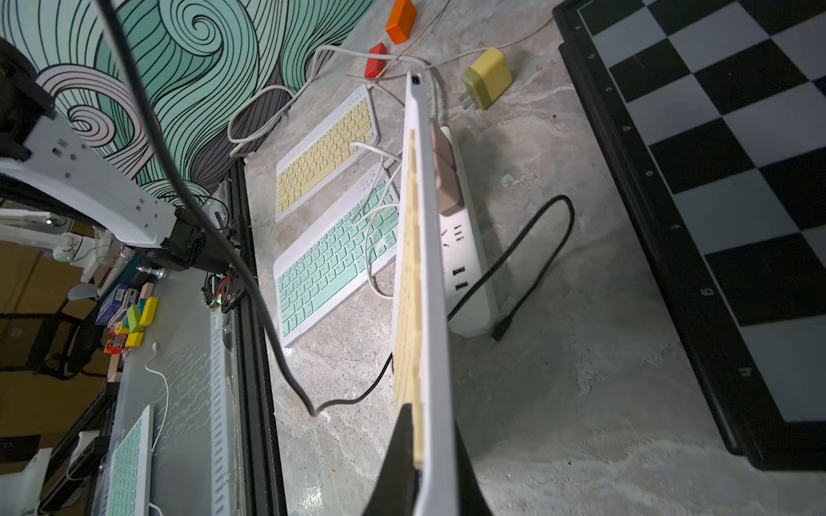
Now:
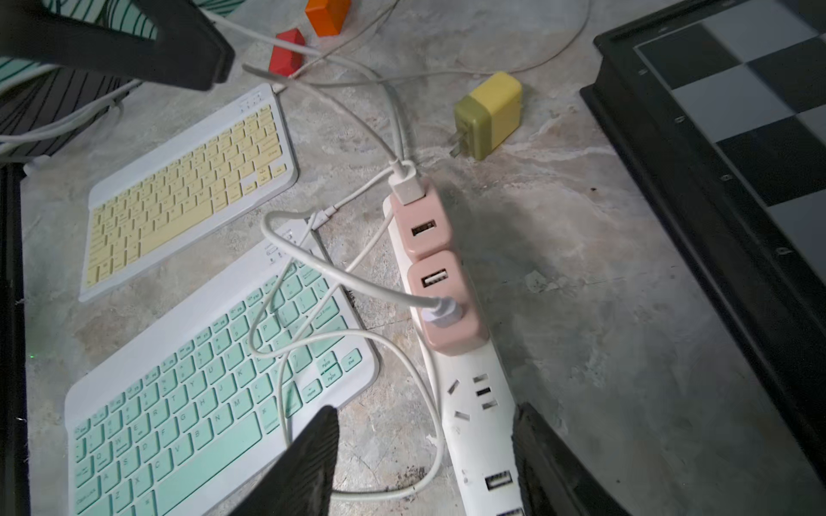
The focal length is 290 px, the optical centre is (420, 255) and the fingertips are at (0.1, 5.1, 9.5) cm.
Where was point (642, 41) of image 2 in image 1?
[582, 5]
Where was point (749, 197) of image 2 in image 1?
[619, 99]
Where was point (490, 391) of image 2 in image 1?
[461, 232]
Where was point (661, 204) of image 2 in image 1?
[590, 117]
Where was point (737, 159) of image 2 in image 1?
[619, 76]
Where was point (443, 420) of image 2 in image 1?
[437, 248]
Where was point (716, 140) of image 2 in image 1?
[611, 65]
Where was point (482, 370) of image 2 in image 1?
[459, 222]
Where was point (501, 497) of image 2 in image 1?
[459, 278]
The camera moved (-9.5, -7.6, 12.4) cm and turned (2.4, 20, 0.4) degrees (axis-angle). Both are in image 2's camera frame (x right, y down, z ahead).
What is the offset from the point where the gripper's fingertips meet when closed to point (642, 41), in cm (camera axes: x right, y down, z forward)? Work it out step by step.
In image 1: (582, 5)
Lens distortion: small
Without the rotation = (582, 5) rotated by (-2.4, -20, -0.4) degrees = (463, 51)
Disparity in x = 463 - 642 = -179 px
Pixels from centre = 463 - 420 = 43 px
Depth = (focal length * move right - pixels from centre * move ahead) / disparity = (290 * (-9.5) - 43 * 12.4) / (-179) = (-2755 - 533.2) / (-179) = -3288.2 / (-179) = 18.4 cm
Right of the camera: about 14.1 cm
Down from the camera: about -12.7 cm
From the fingertips = (right, down, depth) - fingertips = (14.1, -12.7, 18.4) - (0.1, 5.1, 9.5) = (14.0, -17.8, 8.9) cm
Would the fingertips close on that exact spot? no
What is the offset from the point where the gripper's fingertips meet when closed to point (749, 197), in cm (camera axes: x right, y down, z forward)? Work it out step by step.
In image 1: (619, 99)
Lens distortion: small
Without the rotation = (619, 99) rotated by (-2.4, -20, -0.4) degrees = (492, 135)
Disparity in x = 492 - 749 = -257 px
Pixels from centre = 492 - 420 = 72 px
Depth = (focal length * move right - pixels from centre * move ahead) / disparity = (290 * (-9.5) - 72 * 12.4) / (-257) = (-2755 - 892.8) / (-257) = -3647.8 / (-257) = 14.2 cm
Right of the camera: about 16.2 cm
Down from the camera: about -2.7 cm
From the fingertips = (right, down, depth) - fingertips = (16.2, -2.7, 14.2) - (0.1, 5.1, 9.5) = (16.1, -7.8, 4.7) cm
Would the fingertips close on that exact spot? no
